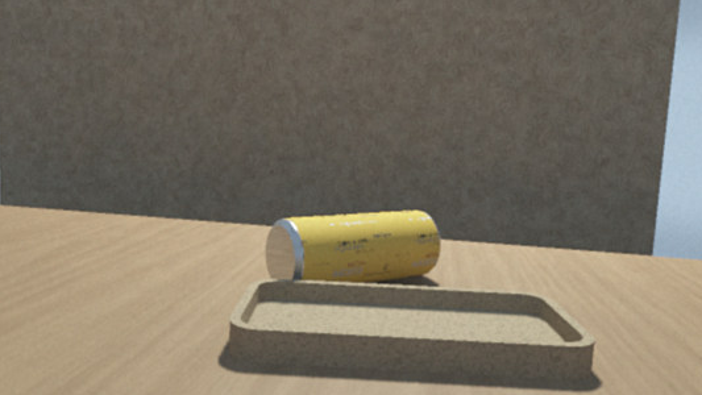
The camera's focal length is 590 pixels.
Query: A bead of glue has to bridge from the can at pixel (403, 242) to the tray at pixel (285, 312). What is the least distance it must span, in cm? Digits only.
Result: 0.8
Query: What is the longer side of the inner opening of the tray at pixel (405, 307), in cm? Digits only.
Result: 18.2
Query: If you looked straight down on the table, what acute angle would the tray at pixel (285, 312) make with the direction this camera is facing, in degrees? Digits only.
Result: 90
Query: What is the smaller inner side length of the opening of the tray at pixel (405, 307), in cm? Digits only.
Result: 8.5
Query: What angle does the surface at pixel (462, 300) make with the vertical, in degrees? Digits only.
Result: 0
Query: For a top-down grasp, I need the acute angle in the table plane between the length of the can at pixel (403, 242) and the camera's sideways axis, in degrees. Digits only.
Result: 35
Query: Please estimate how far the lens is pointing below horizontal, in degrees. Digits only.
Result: 7
